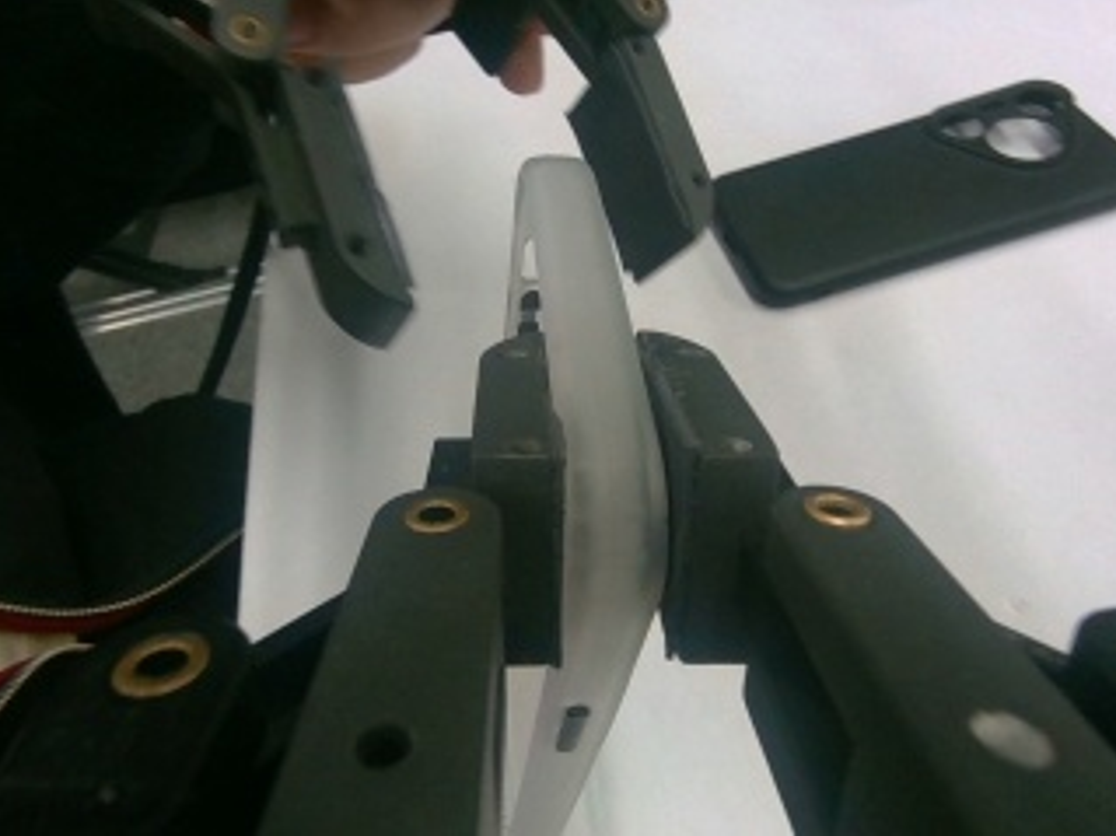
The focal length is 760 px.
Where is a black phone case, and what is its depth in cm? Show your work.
Pixel: (855, 211)
Edge pixels: (729, 249), (1104, 133)
Size in pixels = sqrt((1104 - 729)^2 + (249 - 133)^2) = 393 px
True size ≈ 16.3 cm
Distance from the camera = focal length * true size / size in pixels = 760 * 16.3 / 393 = 31.5 cm
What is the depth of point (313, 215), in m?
0.114
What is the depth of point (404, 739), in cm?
4.9
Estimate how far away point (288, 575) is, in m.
0.272
